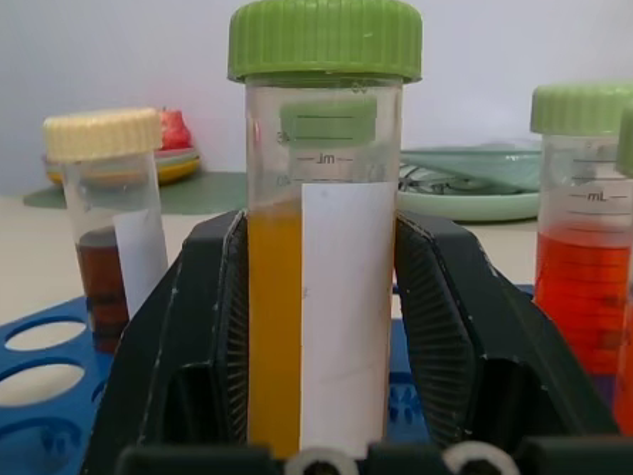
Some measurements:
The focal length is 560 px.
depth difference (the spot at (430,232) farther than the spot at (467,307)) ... 24 mm
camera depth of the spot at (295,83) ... 92 mm
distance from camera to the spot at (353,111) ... 93 mm
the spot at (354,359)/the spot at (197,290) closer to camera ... The spot at (197,290)
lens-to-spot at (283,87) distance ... 93 mm
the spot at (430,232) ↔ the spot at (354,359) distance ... 26 mm
